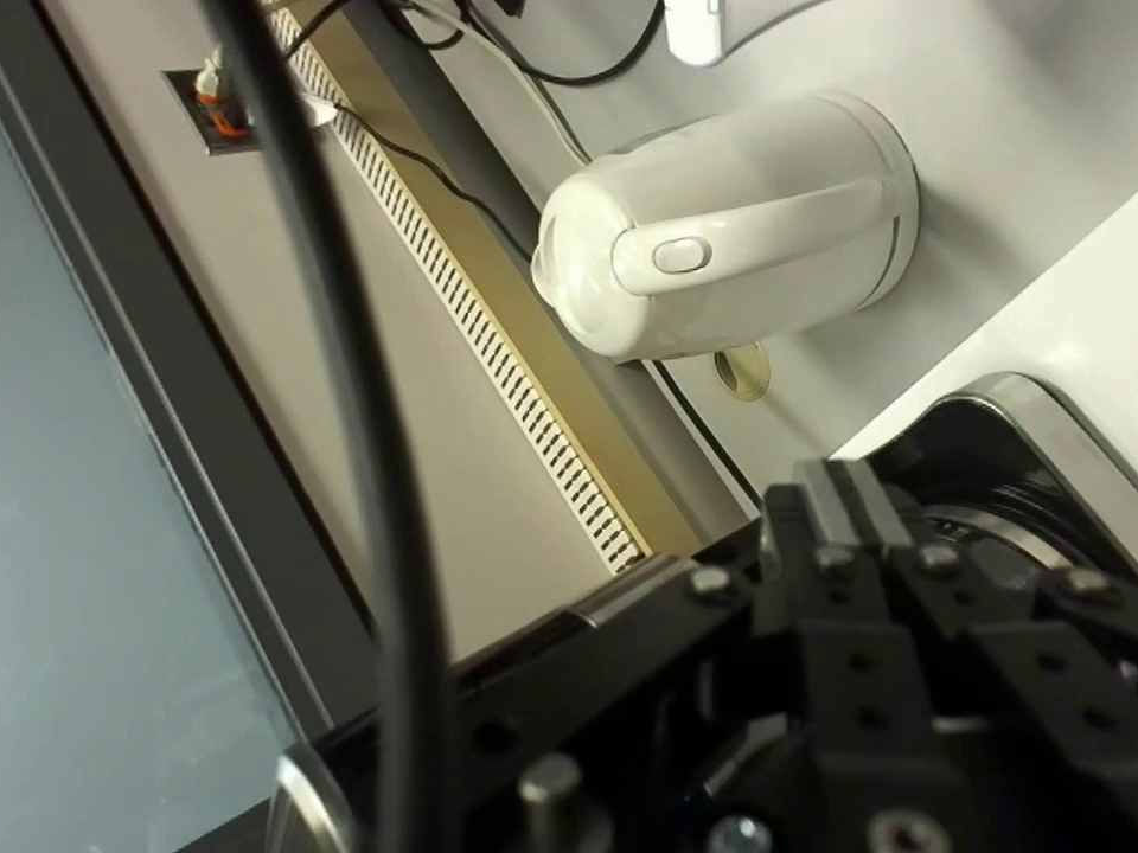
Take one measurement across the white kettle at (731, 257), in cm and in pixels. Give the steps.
True size ~ 14.2 cm
Opposite edges: (696, 123), (754, 341)
Apparent size = sqrt((754 - 696)**2 + (341 - 123)**2) = 226 px
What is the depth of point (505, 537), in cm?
74.0
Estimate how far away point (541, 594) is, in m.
0.725
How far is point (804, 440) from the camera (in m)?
0.767
